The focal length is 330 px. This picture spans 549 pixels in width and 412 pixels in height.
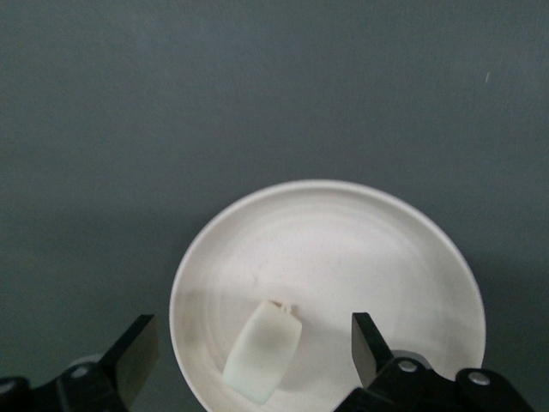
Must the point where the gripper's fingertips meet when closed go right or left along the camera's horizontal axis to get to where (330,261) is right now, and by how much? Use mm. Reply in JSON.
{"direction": "right", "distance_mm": 46}

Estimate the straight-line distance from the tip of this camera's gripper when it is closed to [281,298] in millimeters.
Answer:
67

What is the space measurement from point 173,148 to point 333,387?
0.203 m

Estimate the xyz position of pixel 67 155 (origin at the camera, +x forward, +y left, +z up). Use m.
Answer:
(0.241, 0.153, 0.039)

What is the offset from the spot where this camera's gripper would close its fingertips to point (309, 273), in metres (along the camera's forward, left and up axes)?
(0.060, -0.032, 0.019)

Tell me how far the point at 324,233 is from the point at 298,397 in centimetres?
12.5

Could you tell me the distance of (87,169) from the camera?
24.0cm

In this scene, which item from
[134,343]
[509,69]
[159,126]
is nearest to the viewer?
[134,343]

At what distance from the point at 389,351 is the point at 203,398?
0.528ft

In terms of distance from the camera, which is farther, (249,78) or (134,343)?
(249,78)

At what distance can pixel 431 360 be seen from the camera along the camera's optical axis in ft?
0.708

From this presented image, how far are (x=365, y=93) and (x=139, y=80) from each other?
149 millimetres

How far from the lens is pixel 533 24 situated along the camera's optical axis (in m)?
0.183

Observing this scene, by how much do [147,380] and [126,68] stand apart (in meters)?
0.238

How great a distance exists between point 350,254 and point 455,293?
66 millimetres

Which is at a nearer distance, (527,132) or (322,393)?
(527,132)

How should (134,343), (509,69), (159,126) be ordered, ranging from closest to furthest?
(134,343)
(509,69)
(159,126)

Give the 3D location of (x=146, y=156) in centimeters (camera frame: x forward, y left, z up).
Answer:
(23.2, 9.1, 3.7)

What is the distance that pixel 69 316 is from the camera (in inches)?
10.51

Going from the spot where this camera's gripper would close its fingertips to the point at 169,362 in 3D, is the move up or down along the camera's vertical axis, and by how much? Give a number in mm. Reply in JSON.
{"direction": "down", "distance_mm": 59}

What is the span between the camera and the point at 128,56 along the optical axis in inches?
8.67

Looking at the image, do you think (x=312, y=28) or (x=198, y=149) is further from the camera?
(x=198, y=149)

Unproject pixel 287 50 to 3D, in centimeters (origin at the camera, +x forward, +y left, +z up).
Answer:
(20.5, -0.7, 9.9)

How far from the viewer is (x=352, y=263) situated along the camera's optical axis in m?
0.219

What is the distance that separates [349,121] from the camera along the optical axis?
0.679ft

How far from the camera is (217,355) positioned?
0.229m

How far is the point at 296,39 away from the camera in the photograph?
0.202 metres
